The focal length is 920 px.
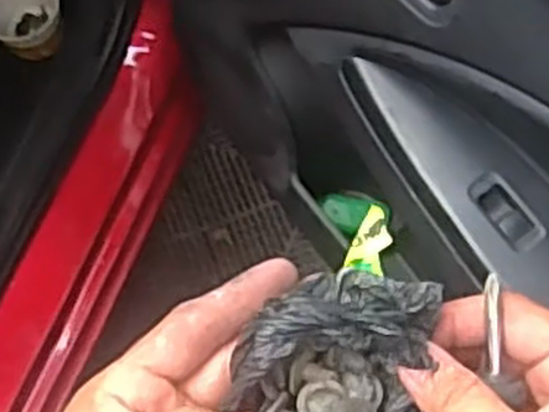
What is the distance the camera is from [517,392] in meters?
0.344

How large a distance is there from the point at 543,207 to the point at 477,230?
1.81 inches

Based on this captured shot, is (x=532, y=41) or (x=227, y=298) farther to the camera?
(x=532, y=41)

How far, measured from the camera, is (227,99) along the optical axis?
934 mm

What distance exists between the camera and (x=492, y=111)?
0.636 meters

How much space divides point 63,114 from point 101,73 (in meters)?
0.069

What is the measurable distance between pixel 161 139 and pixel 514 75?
25.12 inches

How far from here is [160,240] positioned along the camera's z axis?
141.1 centimetres

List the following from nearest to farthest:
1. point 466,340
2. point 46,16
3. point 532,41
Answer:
1. point 466,340
2. point 532,41
3. point 46,16

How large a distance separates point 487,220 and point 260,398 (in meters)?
0.314

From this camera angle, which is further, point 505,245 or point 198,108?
point 198,108

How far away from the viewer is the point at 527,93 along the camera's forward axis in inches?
21.48

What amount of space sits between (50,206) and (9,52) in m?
0.218

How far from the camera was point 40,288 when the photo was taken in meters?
1.052

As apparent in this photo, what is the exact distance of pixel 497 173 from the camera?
631mm

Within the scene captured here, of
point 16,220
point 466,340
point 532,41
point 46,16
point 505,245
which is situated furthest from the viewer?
point 46,16

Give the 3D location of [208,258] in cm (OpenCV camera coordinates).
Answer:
(-10.4, 8.3, 145.3)

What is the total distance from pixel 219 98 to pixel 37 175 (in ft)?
0.808

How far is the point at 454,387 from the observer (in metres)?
0.334

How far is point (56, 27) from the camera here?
1168 millimetres

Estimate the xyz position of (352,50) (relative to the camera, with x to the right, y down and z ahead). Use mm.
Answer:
(56, -110, 659)

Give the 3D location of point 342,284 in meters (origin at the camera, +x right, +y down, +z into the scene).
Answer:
(0.026, 0.030, 0.348)

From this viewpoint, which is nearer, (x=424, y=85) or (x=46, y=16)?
(x=424, y=85)
